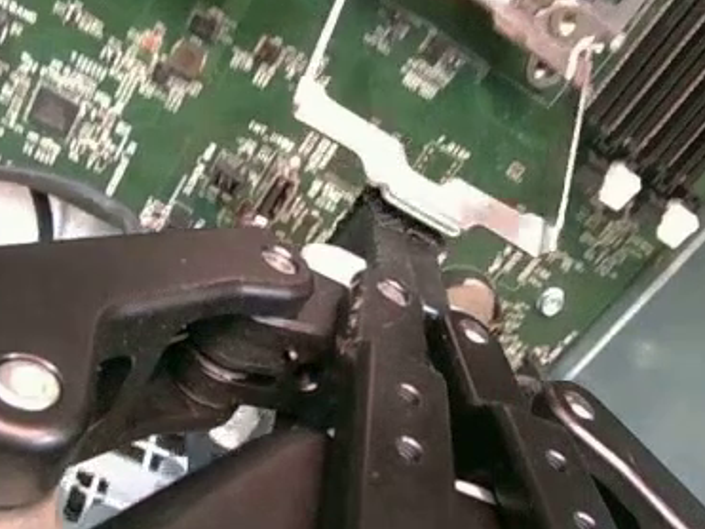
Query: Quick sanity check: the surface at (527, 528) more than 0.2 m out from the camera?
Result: no
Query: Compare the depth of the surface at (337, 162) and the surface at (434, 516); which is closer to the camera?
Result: the surface at (434, 516)
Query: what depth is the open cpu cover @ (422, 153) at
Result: 0.20 m
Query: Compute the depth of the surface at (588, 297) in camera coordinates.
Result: 0.23 m
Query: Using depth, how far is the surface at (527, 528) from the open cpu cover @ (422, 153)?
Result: 0.13 m
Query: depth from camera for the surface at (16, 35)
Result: 0.18 m
